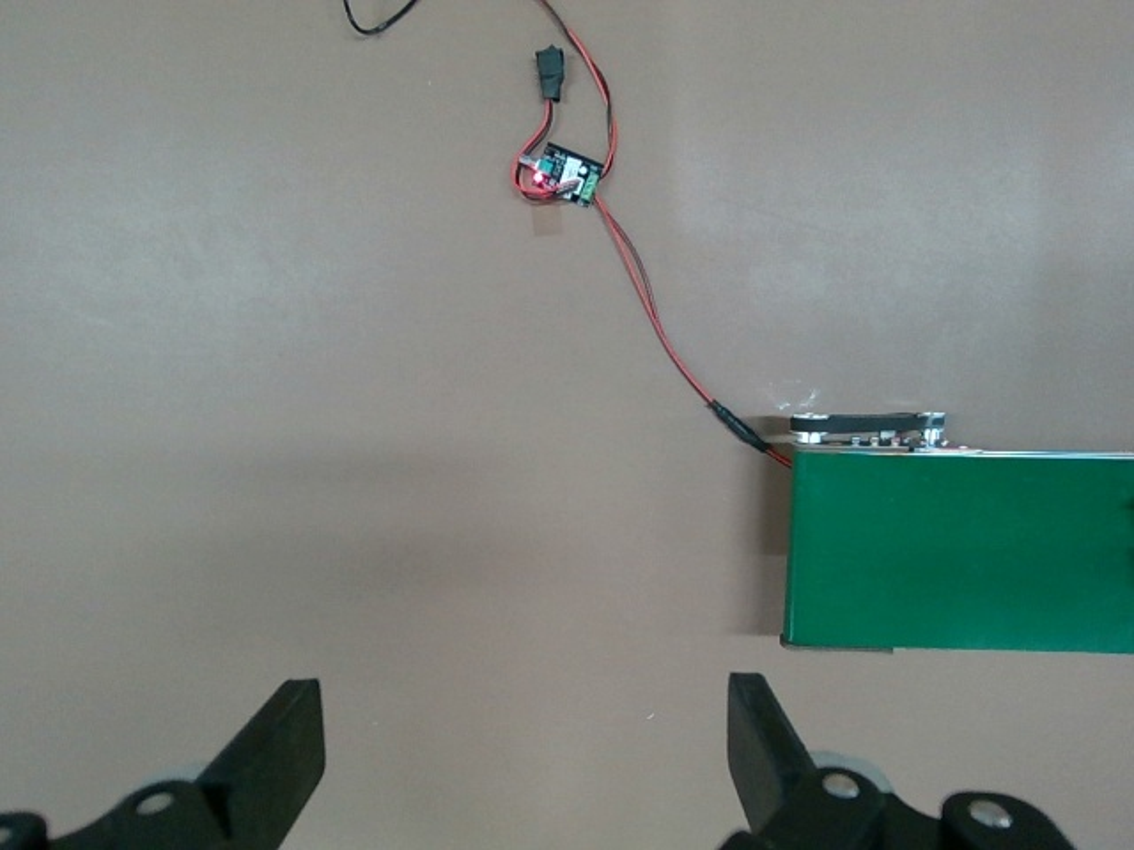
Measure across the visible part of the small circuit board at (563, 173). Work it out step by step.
Physical size ≈ 5.0 cm
Edge pixels: (537, 162), (596, 187)
Size in pixels = √((596 - 537)² + (187 - 162)²) = 64 px
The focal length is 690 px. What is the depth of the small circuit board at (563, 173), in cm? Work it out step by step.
Distance from the camera = focal length · physical size / size in pixels = 690 · 5.0 / 64 = 53.9 cm
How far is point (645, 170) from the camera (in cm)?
54.3
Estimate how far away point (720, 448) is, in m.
0.569
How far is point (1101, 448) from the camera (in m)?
0.551
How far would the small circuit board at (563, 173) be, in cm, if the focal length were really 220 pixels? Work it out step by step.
Distance from the camera = focal length · physical size / size in pixels = 220 · 5.0 / 64 = 17.2 cm
